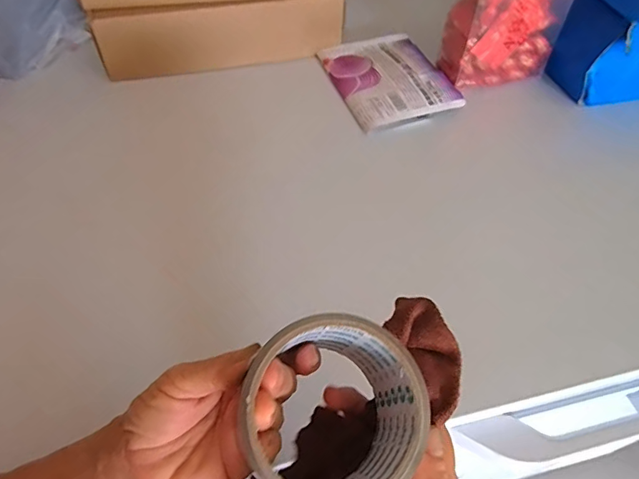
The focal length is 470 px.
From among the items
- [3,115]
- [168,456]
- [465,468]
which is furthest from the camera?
[465,468]

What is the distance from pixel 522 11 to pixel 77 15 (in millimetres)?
579

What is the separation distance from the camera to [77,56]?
0.65m

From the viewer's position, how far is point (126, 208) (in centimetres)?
54.4

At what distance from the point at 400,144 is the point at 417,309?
1.501ft

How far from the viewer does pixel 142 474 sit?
25.7 cm

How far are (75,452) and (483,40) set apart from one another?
1.932 ft

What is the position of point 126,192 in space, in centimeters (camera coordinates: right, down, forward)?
(-22.2, -5.4, 54.0)

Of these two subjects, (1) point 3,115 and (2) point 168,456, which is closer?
(2) point 168,456

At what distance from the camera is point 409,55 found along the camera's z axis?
649mm

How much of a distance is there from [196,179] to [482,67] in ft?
1.29

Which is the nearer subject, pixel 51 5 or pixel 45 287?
pixel 45 287

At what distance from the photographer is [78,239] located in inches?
20.80

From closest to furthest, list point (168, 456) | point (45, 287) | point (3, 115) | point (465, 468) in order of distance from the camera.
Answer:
point (168, 456)
point (45, 287)
point (3, 115)
point (465, 468)

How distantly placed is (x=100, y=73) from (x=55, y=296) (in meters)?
0.30

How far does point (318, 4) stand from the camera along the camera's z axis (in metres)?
0.62

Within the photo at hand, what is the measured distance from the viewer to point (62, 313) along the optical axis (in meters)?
0.53

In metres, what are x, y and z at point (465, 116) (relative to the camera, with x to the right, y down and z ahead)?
(0.207, -0.174, 0.665)

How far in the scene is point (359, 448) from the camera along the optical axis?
0.27 m

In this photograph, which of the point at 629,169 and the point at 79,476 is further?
the point at 629,169

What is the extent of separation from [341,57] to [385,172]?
172 mm

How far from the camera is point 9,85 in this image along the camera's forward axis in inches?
23.83

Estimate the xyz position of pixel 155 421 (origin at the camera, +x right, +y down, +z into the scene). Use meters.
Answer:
(-0.089, 0.099, 0.254)
